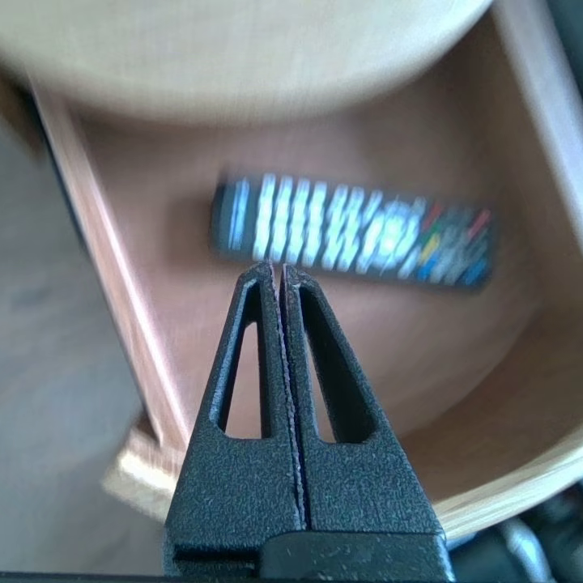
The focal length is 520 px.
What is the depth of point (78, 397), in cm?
82.8
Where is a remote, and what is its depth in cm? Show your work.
Location: (355, 235)
Edges: (211, 211), (494, 250)
Size in the image = √((494 - 211)² + (250 - 211)²) = 286 px
Physical size ≈ 18.7 cm
Distance = focal length · physical size / size in the image = 520 · 18.7 / 286 = 34.0 cm
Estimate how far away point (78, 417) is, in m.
0.827
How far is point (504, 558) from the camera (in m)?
0.617
